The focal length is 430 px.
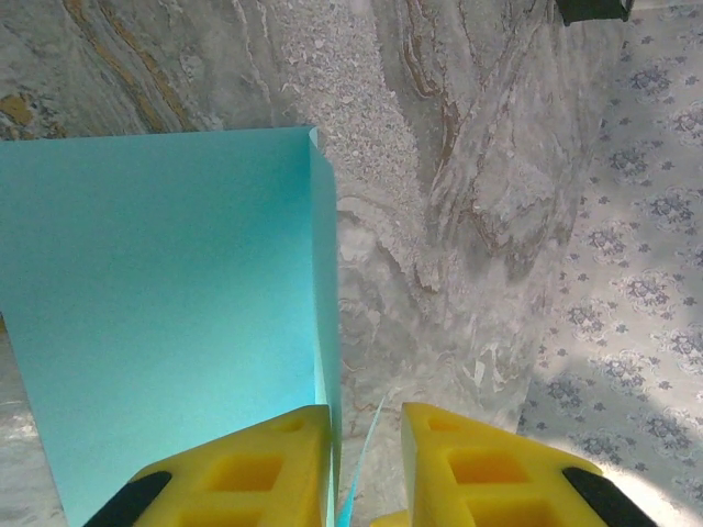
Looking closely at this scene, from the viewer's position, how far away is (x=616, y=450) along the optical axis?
0.580m

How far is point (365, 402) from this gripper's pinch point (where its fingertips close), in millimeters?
136

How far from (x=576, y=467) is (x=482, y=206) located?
241mm

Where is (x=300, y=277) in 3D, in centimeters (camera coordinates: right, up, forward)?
(-2.0, -0.5, 15.1)

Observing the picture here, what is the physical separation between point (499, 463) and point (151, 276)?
0.093 meters

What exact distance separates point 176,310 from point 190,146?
0.045 metres

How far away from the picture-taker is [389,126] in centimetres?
18.4

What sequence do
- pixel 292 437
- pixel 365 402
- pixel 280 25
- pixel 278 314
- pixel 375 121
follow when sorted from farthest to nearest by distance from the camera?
pixel 365 402
pixel 375 121
pixel 278 314
pixel 280 25
pixel 292 437

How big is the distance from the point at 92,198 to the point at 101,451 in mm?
68

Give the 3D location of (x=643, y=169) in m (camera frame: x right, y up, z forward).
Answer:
(0.393, 0.130, 0.585)

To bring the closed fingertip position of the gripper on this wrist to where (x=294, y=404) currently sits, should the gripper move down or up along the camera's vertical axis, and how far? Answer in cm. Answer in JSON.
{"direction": "down", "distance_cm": 1.9}

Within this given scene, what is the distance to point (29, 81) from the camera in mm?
85

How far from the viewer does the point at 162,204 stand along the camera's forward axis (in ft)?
0.359

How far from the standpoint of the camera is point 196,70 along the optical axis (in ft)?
0.364

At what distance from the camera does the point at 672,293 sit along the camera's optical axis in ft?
1.828

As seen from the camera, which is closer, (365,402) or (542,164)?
(365,402)

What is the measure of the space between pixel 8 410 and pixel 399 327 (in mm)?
171

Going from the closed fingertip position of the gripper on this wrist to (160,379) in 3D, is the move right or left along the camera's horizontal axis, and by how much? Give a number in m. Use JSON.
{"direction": "left", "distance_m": 0.057}

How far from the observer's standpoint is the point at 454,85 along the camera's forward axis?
0.219 meters

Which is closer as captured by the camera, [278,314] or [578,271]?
[278,314]

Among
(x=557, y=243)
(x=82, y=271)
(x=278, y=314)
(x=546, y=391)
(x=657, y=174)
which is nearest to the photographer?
(x=82, y=271)

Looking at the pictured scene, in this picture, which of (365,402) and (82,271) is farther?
(365,402)

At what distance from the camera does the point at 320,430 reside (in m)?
0.076

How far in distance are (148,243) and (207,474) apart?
0.067 metres

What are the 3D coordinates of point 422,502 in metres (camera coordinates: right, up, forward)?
(0.009, -0.034, 0.060)

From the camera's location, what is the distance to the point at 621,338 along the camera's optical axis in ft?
1.926

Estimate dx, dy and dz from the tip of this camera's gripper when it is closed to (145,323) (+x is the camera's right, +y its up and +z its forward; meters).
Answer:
(-0.058, 0.019, 0.021)
